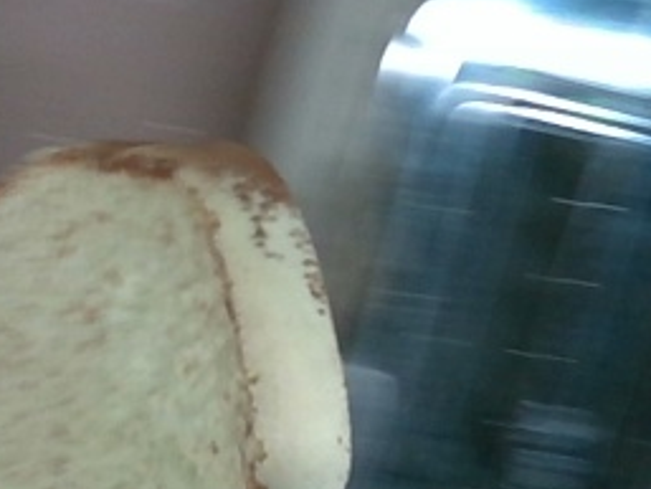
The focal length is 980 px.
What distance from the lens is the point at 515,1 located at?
25.1 centimetres

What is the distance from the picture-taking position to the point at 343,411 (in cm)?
16.8

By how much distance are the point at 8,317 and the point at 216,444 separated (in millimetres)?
60

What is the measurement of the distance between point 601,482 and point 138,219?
0.198 metres

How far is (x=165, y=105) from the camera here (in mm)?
420

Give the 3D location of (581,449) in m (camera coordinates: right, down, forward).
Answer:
(0.081, 0.065, 0.311)

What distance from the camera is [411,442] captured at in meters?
0.294

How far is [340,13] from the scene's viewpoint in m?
0.420

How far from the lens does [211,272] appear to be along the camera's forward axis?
0.173 metres

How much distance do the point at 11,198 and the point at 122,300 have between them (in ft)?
0.119

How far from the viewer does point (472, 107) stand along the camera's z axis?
259 mm

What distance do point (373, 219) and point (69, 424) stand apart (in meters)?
0.101

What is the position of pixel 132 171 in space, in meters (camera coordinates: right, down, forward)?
(-0.036, -0.014, 0.184)

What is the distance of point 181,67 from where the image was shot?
0.416 metres

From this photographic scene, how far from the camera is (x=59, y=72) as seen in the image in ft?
1.341

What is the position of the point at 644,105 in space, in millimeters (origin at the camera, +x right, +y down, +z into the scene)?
(87, -38, 266)

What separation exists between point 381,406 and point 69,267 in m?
0.120
